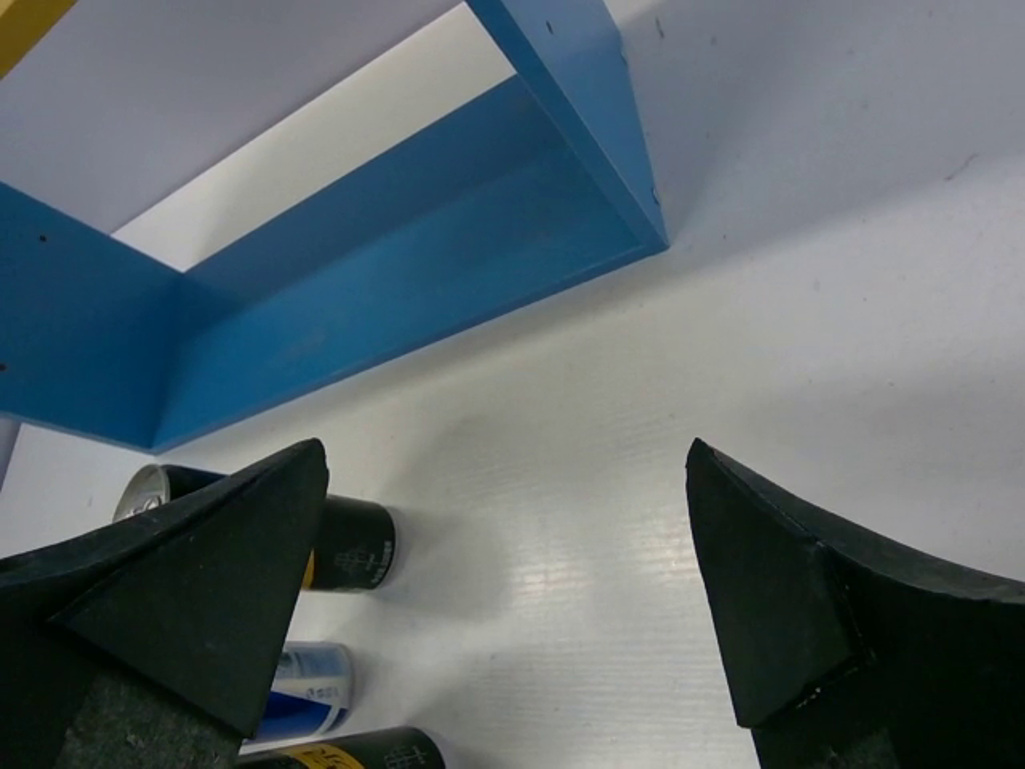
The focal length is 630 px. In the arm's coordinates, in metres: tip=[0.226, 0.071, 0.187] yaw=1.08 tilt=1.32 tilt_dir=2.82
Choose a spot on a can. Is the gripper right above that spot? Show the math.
Can: pixel (401, 740)
Spot straight below the gripper: (726, 551)
Gap right in the picture: about -0.165 m
Gap up in the picture: about -0.087 m
Picture right, in the arm's axes = (cos(yaw), sin(yaw)) = (cos(1.08), sin(1.08)) = (0.471, 0.882)
Picture up, in the arm's axes = (-sin(yaw), cos(yaw)) = (-0.882, 0.471)
Move = gap right * picture right + gap up * picture up = -0.165 * (0.471, 0.882) + (-0.087) * (-0.882, 0.471) = (-0.001, -0.187) m
Goal = tip + move = (0.226, 0.071) + (-0.001, -0.187) = (0.225, -0.116) m
Distance to move = sqrt((-0.001)^2 + (-0.187)^2) = 0.187 m
Lined up (within 0.02 m)? 0.187 >= 0.02, so no
